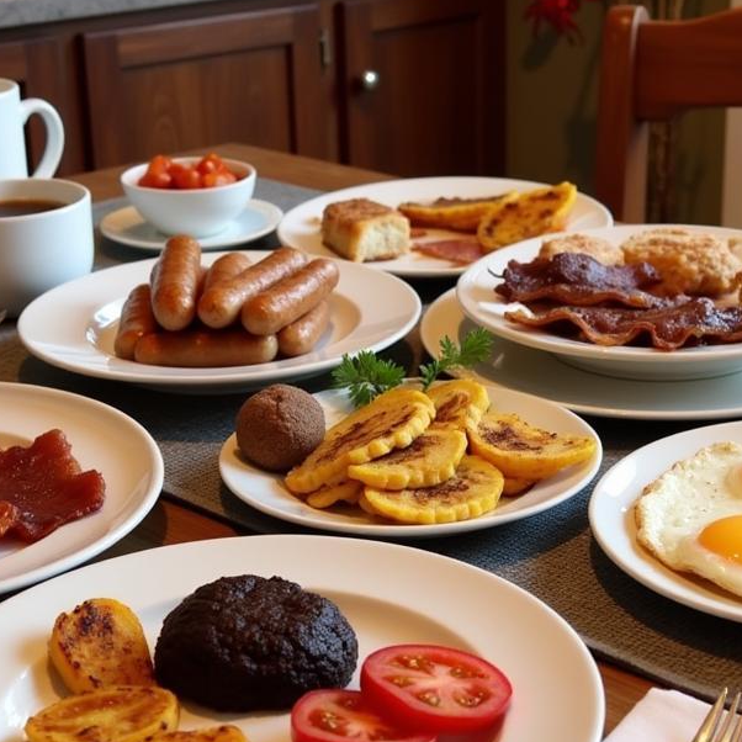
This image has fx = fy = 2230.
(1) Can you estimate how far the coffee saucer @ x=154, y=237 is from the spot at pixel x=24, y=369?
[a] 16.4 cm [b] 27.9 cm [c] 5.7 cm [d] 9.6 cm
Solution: b
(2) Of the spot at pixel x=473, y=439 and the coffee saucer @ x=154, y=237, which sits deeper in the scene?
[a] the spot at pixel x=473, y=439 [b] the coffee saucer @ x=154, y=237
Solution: b
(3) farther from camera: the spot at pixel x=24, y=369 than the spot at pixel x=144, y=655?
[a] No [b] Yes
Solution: b
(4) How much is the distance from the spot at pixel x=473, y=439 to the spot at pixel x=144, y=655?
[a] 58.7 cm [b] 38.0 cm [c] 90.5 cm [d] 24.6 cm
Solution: d
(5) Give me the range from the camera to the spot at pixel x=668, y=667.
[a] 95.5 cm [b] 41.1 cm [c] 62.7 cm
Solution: a
